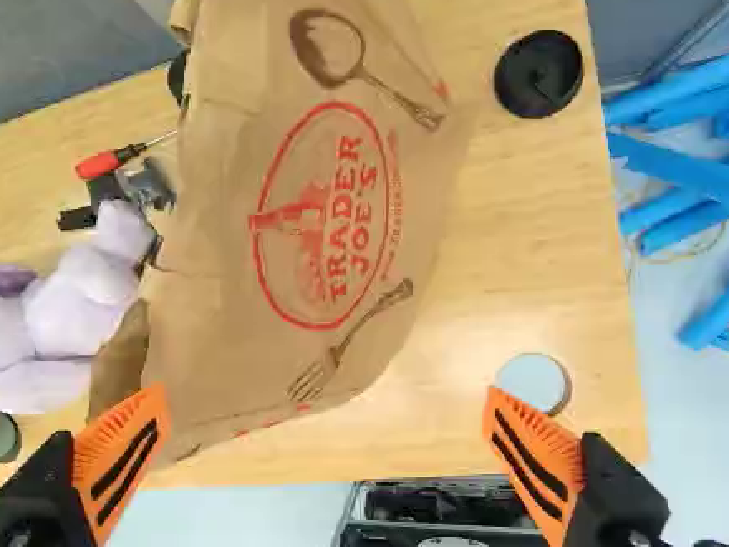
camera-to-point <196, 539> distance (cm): 121.9
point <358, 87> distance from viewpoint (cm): 31.5
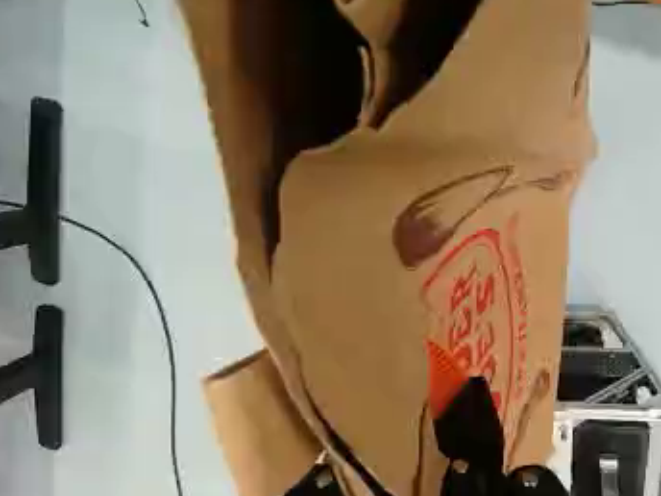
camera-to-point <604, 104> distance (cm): 101.3
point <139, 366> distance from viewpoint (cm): 167.0
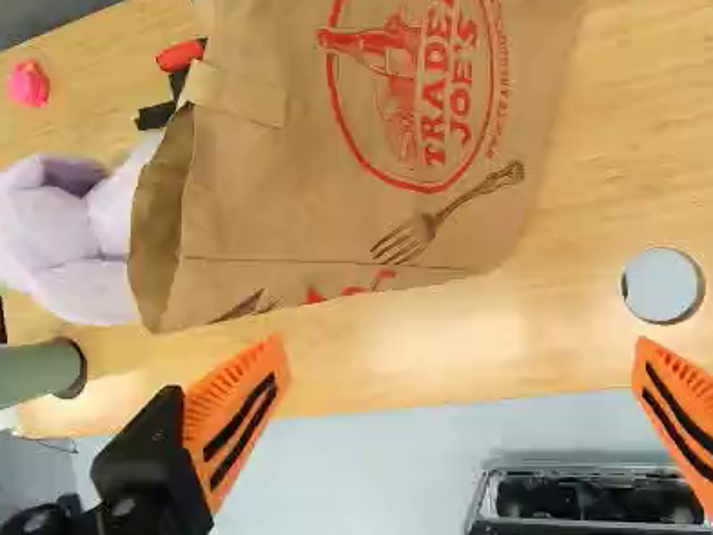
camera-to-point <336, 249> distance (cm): 28.4
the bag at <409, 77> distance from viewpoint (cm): 31.0
